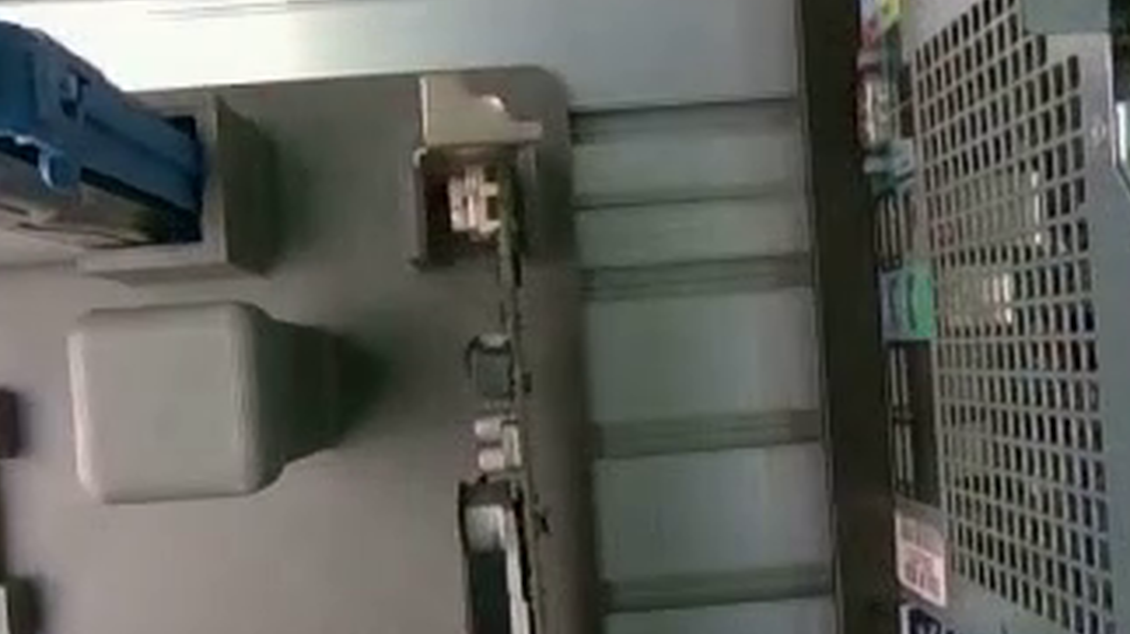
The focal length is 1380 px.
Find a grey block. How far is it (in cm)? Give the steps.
Location: (197, 394)
Opposite edges: (201, 307), (214, 496)
Apparent size = √((214 - 201)² + (496 - 307)²) = 189 px
Actual size ≈ 2.8 cm
Depth = focal length × actual size / apparent size = 1380 × 2.8 / 189 = 20.4 cm
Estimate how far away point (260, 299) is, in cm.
34.1
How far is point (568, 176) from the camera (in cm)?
34.4
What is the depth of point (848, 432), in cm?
33.5
